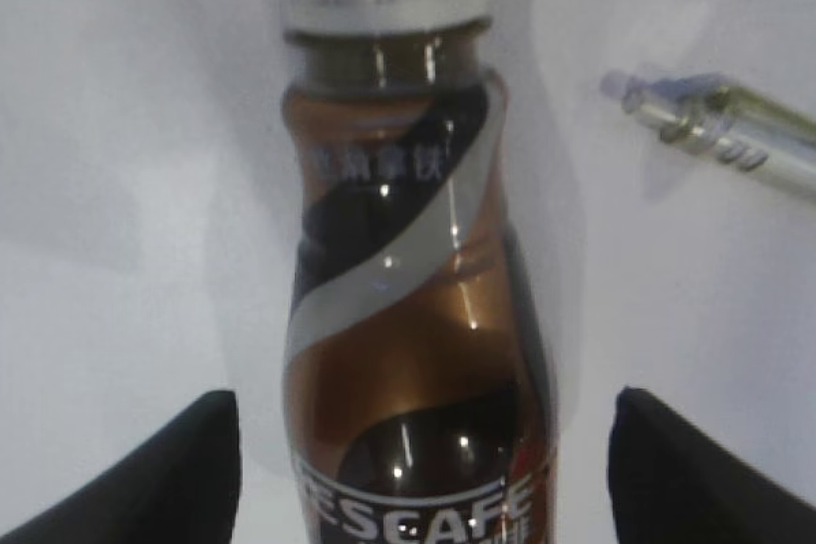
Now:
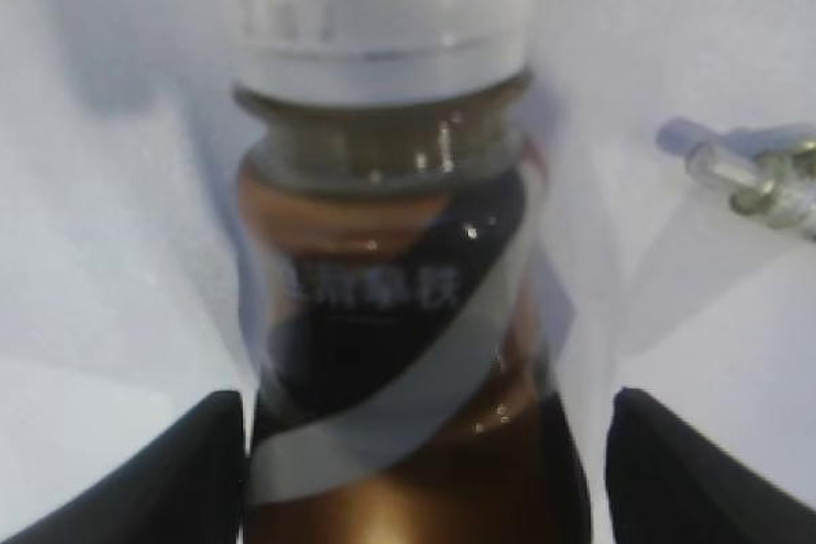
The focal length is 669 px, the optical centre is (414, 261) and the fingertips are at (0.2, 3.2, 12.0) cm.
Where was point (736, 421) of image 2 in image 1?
[685, 332]
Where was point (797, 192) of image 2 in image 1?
[708, 124]
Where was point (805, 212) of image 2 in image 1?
[715, 138]
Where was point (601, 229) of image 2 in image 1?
[560, 161]
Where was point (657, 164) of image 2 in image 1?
[601, 106]
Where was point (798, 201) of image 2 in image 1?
[709, 130]
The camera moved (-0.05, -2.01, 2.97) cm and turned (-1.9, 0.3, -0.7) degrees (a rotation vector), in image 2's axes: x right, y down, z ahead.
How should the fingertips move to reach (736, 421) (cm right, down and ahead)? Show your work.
In image 1: (685, 332)
Lens distortion: small
Without the rotation = (685, 332) rotated by (1.9, -0.3, 0.7) degrees = (679, 313)
Parallax in y = 313 - 421 = -108 px
Pixels from centre = 313 - 261 = 52 px
Depth = (focal length * move down - pixels from centre * move ahead) / parallax = (669 * (-2.01) - 52 * 2.97) / (-108) = (-1344.69 - 154.44) / (-108) = -1499.13 / (-108) = 13.9 cm
Right of the camera = (x - centre x) * depth / focal length = (736 - 414) * 13.9 / 669 = 6.7 cm
Down from the camera = (y - centre y) * depth / focal length = (421 - 261) * 13.9 / 669 = 3.3 cm
Offset = (right, down, depth) - fingertips = (6.7, 3.3, 13.9) - (0.2, 3.2, 12.0) = (6.5, 0.1, 1.9) cm
If I closed now, would that point be between the fingertips? no
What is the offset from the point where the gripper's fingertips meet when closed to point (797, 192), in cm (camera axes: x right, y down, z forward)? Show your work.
In image 1: (708, 124)
Lens distortion: small
Without the rotation = (708, 124) rotated by (1.9, -0.3, 0.7) degrees = (708, 105)
Parallax in x = 708 - 797 = -89 px
Pixels from centre = 708 - 414 = 294 px
Depth = (focal length * move right - pixels from centre * move ahead) / parallax = (669 * (-0.05) - 294 * 2.97) / (-89) = (-33.45 - 873.18) / (-89) = -906.63 / (-89) = 10.2 cm
Right of the camera = (x - centre x) * depth / focal length = (797 - 414) * 10.2 / 669 = 5.8 cm
Down from the camera = (y - centre y) * depth / focal length = (192 - 261) * 10.2 / 669 = -1.1 cm
Offset = (right, down, depth) - fingertips = (5.8, -1.1, 10.2) - (0.2, 3.2, 12.0) = (5.6, -4.3, -1.8) cm
If I closed now, would that point be between the fingertips? no
